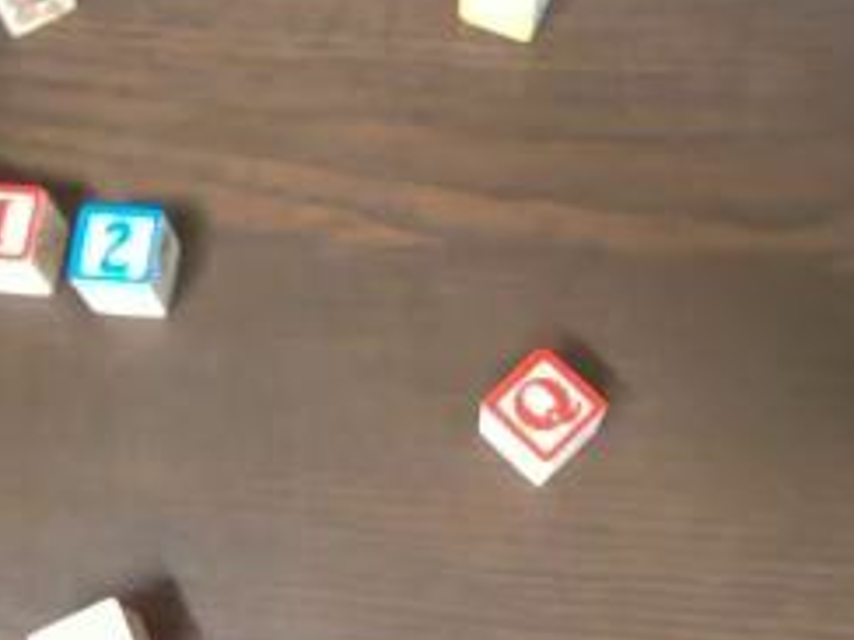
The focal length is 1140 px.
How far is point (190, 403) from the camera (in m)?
0.412
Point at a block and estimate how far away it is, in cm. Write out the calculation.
Pixel: (544, 407)
Edges: (503, 453), (577, 379)
Span in pixels = sqrt((577 - 503)**2 + (453 - 379)**2) = 105 px
Physical span ~ 3.5 cm
Depth = focal length * physical span / span in pixels = 1140 * 3.5 / 105 = 38.0 cm
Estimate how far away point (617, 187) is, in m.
0.427
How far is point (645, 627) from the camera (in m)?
0.380
